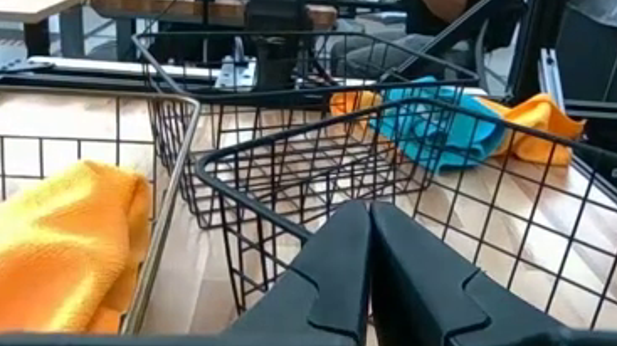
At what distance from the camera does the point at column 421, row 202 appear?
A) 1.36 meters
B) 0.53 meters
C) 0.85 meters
B
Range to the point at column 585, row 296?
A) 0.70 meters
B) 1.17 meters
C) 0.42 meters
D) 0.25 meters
C
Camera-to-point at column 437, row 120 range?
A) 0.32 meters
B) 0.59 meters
B
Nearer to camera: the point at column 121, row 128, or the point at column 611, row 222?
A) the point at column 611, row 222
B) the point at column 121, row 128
A
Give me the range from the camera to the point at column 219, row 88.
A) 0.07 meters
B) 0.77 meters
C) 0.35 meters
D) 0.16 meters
B
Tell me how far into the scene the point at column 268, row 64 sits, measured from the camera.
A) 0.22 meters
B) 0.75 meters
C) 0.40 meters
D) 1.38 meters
B
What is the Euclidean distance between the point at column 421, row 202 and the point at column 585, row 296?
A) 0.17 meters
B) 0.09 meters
A
